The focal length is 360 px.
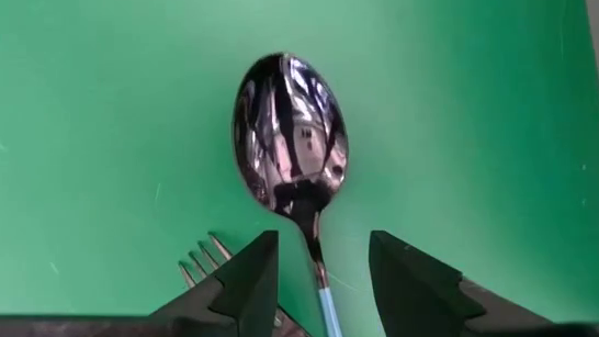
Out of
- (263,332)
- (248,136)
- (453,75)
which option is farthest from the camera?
(453,75)

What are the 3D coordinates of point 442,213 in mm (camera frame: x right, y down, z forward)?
(62, 20, 155)

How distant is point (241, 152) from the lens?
12.4cm

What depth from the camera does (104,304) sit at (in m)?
0.143

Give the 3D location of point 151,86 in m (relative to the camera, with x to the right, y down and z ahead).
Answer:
(-0.056, -0.031, 0.133)

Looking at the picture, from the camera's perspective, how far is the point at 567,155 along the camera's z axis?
0.515 ft

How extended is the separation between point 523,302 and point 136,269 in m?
0.176

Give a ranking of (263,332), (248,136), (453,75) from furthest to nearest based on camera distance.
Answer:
(453,75) > (248,136) > (263,332)

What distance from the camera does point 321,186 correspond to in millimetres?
129

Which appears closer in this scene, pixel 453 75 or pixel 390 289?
pixel 390 289

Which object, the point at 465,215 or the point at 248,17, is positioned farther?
the point at 465,215

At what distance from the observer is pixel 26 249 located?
0.448ft

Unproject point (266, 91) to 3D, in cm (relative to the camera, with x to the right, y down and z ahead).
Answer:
(-1.1, -2.6, 11.9)

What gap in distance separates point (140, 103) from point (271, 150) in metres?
0.055

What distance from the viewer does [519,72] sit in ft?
0.490

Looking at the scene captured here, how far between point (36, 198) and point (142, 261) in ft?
0.154

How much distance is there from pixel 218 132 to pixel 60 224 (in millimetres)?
73

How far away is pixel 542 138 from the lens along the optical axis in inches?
6.08

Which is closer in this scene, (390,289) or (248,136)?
(390,289)

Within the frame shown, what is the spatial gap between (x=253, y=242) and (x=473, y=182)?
10.7cm

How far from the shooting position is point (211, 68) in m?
0.135

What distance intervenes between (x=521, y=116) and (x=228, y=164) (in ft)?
0.409

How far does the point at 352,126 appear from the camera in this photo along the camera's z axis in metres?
0.145
